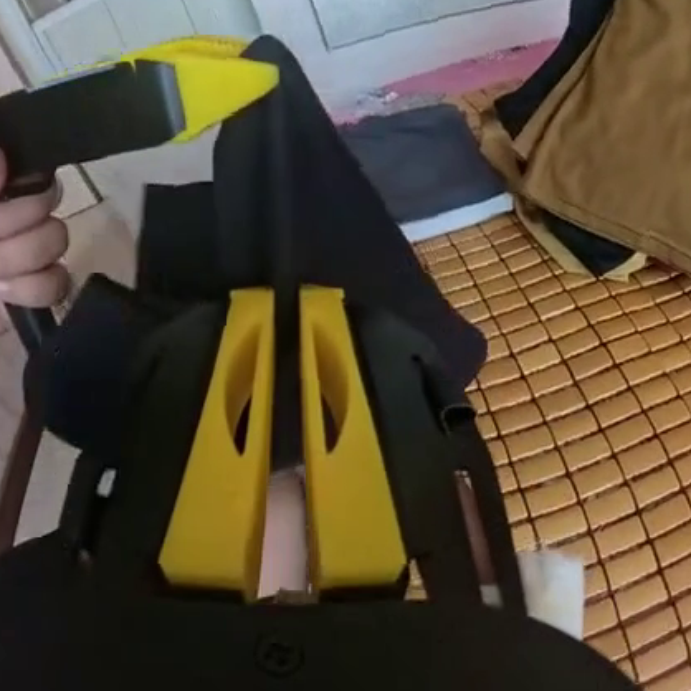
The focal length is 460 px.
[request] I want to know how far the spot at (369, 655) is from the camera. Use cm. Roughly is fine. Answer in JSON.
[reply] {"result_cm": 5}
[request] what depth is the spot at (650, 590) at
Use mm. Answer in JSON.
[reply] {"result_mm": 222}
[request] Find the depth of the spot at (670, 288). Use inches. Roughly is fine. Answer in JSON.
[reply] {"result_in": 13}
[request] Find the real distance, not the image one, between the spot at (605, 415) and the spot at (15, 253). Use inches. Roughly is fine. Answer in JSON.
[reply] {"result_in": 14}
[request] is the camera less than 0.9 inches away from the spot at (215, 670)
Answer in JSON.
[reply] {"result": false}
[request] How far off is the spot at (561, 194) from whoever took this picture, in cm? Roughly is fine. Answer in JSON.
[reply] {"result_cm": 36}
